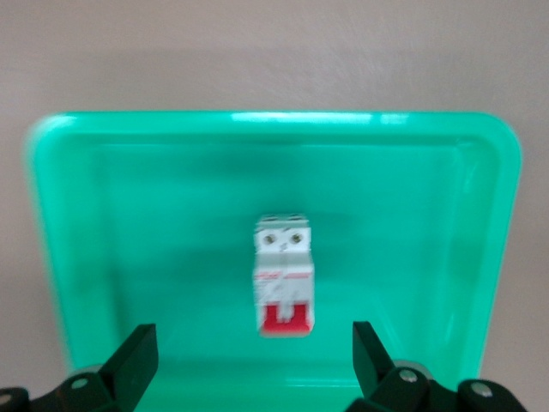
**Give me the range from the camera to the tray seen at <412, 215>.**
0.263 metres.

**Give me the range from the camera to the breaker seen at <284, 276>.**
0.211 metres.

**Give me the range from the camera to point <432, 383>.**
0.106 metres.

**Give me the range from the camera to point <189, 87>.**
0.240 metres.

